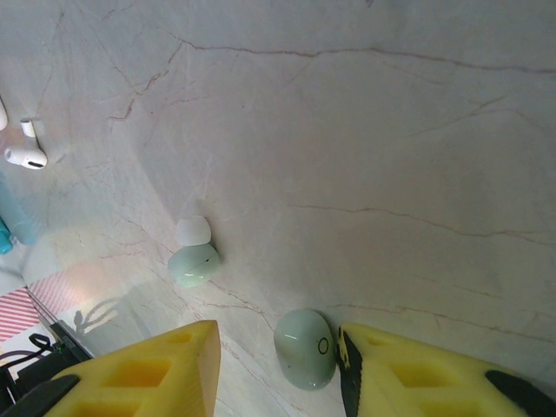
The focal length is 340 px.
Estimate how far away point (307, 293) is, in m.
0.095
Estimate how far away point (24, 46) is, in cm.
18.3
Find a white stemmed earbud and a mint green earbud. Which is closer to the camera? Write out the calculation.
White stemmed earbud: at (24, 153), depth: about 22.1 cm
Mint green earbud: at (305, 349), depth: about 8.9 cm
Comparison: 8.9 < 22.1
Closer to the camera: mint green earbud
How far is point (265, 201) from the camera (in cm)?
9.4
